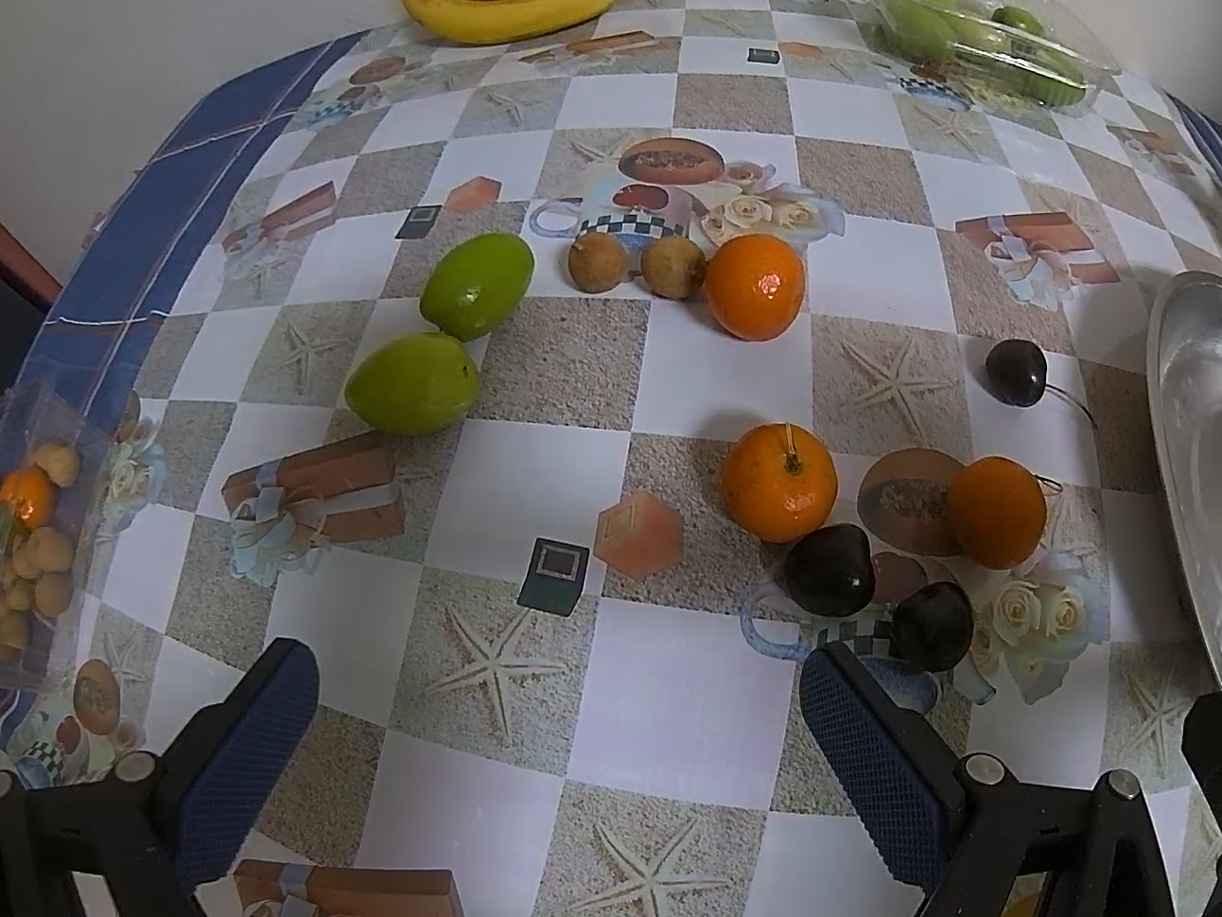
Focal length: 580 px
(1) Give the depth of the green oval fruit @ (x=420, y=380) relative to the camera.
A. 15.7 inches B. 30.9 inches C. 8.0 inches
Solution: C.
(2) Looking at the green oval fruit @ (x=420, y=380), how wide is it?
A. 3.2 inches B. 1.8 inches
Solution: B.
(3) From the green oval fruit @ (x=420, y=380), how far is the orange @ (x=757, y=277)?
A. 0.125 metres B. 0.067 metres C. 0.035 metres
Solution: A.
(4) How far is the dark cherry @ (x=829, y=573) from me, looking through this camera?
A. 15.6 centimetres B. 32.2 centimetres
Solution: A.
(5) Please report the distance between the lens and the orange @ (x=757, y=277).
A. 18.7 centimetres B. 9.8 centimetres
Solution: A.
